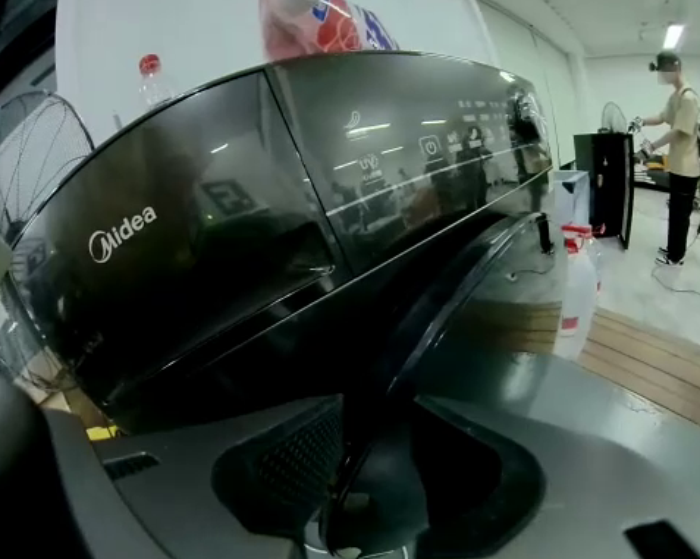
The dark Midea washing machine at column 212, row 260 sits 10.4 centimeters from the camera.
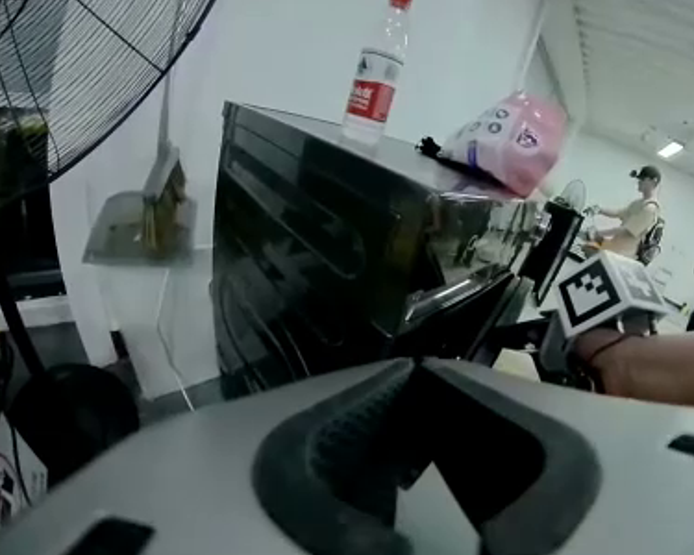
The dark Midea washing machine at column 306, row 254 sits 31.9 centimeters from the camera.
